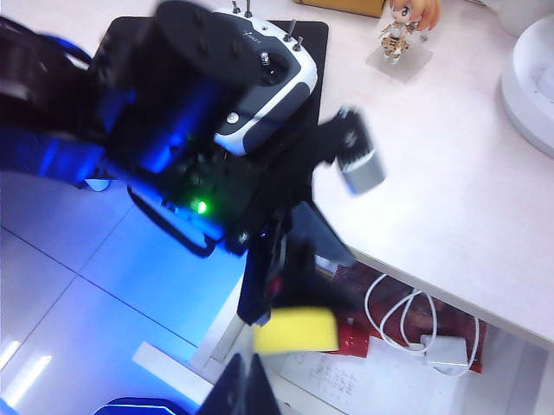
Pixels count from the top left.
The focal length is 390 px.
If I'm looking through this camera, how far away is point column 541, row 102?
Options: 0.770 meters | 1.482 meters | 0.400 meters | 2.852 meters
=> 0.400 meters
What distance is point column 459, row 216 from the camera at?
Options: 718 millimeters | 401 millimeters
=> 401 millimeters
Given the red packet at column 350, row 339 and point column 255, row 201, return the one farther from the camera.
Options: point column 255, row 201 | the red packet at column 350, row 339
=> the red packet at column 350, row 339
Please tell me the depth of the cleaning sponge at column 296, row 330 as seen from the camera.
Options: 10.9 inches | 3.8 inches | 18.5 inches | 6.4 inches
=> 18.5 inches
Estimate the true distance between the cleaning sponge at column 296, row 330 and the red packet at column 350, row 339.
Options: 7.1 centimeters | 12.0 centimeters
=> 7.1 centimeters
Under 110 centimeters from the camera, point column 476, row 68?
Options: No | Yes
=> Yes
